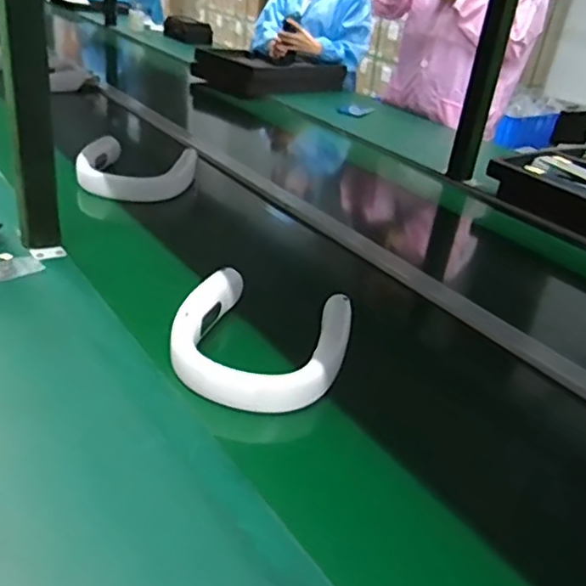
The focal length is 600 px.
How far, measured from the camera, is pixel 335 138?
7.335 ft

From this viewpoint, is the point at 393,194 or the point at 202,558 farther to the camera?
the point at 393,194

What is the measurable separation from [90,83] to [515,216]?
1209 millimetres

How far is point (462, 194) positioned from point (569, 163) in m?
0.236

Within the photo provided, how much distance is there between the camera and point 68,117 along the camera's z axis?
1.728 m

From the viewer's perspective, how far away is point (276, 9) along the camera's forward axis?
229.4 centimetres

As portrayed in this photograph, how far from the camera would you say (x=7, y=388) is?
577 mm

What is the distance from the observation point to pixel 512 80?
1.824m

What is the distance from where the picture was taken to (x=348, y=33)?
218.8 cm

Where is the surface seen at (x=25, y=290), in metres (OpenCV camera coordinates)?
(-0.324, -0.004, 0.732)

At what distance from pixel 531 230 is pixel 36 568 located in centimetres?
114.4

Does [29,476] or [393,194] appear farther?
[393,194]

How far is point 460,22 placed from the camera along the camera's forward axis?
174.6 cm

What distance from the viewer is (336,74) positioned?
6.790ft

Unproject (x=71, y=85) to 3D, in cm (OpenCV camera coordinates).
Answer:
(-60.6, -56.9, 165.1)

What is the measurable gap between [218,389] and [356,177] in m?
1.724

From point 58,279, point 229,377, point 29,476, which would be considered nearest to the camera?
point 29,476

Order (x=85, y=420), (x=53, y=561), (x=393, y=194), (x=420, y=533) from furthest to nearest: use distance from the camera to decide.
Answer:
1. (x=393, y=194)
2. (x=420, y=533)
3. (x=85, y=420)
4. (x=53, y=561)

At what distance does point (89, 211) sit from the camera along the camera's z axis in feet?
3.451

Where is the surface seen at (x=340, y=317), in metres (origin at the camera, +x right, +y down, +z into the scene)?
(0.054, 0.027, 0.682)

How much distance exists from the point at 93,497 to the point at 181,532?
0.079 meters

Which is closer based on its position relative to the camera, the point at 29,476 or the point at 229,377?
the point at 29,476

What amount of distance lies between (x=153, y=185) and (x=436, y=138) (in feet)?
3.673
